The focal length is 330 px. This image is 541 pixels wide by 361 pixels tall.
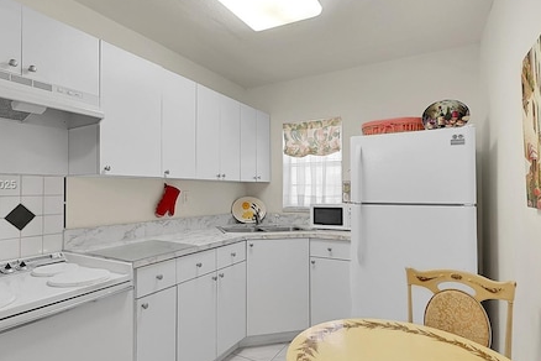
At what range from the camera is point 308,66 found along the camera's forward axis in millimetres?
3285

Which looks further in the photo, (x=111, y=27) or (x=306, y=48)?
(x=306, y=48)

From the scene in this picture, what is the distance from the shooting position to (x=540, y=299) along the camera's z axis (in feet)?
4.08

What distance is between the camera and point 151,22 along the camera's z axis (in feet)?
7.84

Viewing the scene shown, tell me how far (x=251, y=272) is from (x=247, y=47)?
1883mm

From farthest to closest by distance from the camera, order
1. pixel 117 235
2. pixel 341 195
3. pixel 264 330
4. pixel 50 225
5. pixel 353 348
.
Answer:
pixel 341 195, pixel 264 330, pixel 117 235, pixel 50 225, pixel 353 348

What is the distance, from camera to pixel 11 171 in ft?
5.60

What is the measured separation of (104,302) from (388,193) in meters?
1.77

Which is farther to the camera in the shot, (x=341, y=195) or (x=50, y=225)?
(x=341, y=195)

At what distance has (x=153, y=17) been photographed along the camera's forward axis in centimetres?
232

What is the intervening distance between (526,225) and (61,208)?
94.2 inches

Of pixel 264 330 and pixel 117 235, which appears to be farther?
pixel 264 330

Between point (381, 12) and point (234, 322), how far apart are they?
8.14ft

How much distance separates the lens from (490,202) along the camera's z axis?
2.27 metres

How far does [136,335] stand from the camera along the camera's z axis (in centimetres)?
174

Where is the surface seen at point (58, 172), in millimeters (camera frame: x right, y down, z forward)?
(-1281, -46, 1937)

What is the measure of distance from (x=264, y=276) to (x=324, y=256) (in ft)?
1.75

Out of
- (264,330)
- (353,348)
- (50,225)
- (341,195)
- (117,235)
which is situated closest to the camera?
(353,348)

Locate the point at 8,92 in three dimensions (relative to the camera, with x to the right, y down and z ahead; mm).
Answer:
(-1123, -375, 1365)

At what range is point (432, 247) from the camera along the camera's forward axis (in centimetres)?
206

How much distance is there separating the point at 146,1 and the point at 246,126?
1448 mm

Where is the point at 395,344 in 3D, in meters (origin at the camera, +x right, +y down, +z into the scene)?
(0.43, 0.56, 1.16)

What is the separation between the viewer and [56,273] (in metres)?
1.63
